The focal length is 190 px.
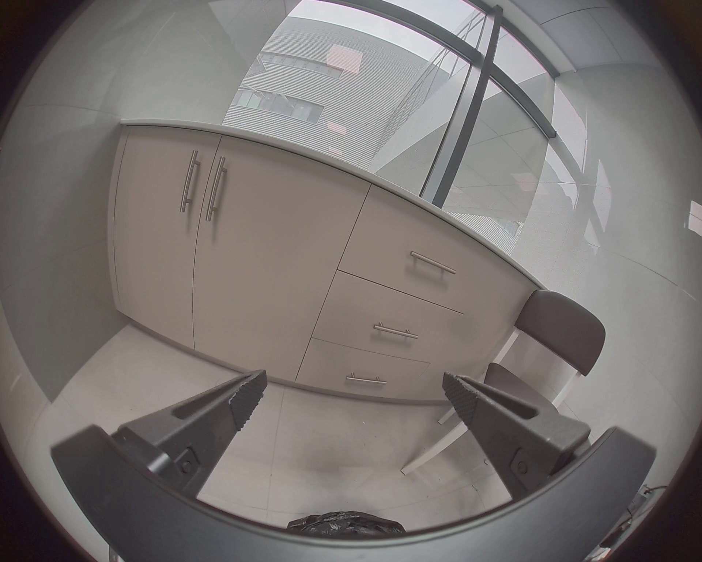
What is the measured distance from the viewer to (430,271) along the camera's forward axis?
49.5cm

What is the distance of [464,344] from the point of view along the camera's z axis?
629 mm

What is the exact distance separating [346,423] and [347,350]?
34.4 cm

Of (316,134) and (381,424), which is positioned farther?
(316,134)

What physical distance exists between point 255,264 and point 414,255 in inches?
15.40

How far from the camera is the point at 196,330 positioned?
1.616 ft

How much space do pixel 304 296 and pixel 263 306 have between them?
0.394 feet

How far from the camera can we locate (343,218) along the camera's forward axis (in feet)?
1.382

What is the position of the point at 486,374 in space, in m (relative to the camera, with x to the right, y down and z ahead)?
(0.465, 0.320, 0.527)

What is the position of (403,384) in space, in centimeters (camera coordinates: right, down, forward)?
(20.4, 40.7, 67.5)

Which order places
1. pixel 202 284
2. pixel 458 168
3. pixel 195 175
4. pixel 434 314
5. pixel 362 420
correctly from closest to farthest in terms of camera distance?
pixel 195 175 → pixel 202 284 → pixel 434 314 → pixel 362 420 → pixel 458 168

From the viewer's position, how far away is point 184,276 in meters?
0.424

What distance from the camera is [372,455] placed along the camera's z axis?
20.93 inches

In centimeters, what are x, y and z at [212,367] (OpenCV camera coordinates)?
(-54.5, 33.9, 59.8)

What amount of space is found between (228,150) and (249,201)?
0.132 m

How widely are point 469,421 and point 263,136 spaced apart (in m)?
0.522

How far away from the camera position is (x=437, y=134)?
0.865m

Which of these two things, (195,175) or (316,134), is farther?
(316,134)

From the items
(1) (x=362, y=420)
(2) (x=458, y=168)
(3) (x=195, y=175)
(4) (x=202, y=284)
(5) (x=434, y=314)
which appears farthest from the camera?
(2) (x=458, y=168)

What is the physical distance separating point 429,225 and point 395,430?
2.634ft

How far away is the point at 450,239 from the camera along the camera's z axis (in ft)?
1.524

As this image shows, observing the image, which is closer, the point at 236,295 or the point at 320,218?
the point at 320,218

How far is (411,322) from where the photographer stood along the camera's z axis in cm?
55.4
